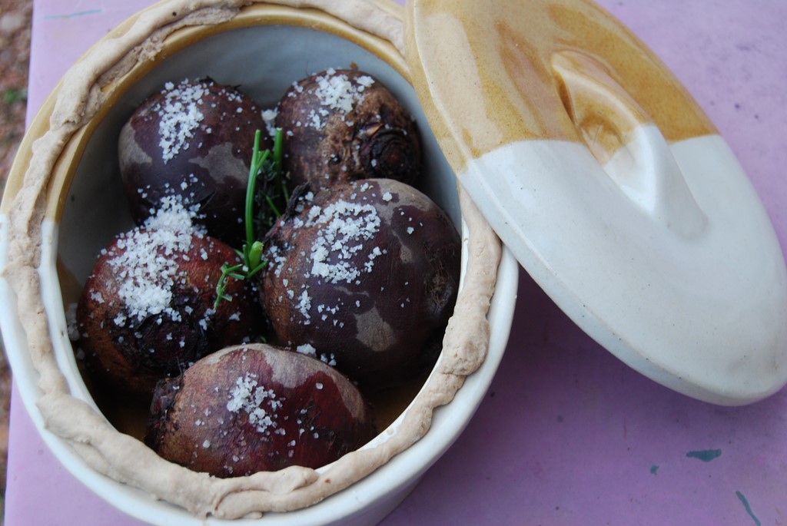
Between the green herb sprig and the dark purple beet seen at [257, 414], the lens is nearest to the dark purple beet.
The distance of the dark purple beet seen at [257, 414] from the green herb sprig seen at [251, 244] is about 93 mm.
